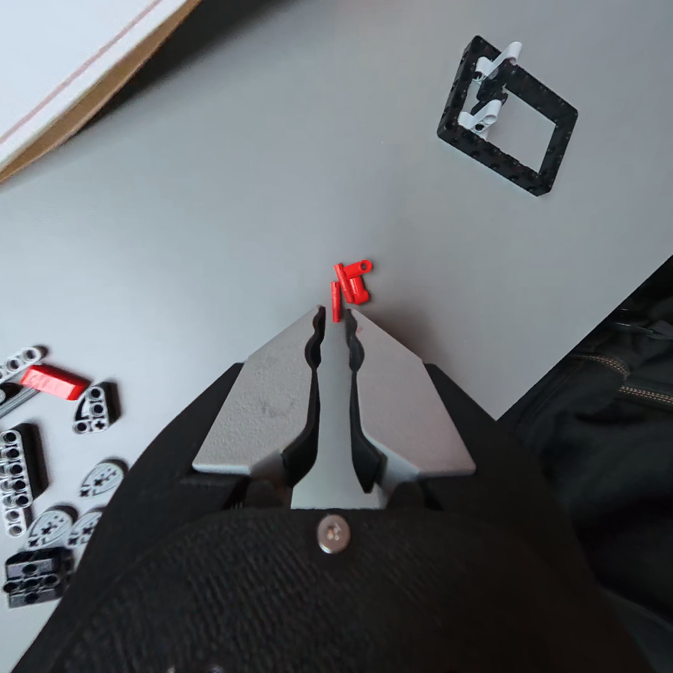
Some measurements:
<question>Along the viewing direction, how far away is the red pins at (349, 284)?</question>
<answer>Approx. 16.6 centimetres.</answer>
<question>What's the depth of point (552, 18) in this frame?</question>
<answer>Approx. 18.0 centimetres.</answer>
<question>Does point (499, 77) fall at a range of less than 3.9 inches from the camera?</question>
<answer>No.</answer>
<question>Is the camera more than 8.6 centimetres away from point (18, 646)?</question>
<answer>Yes.</answer>
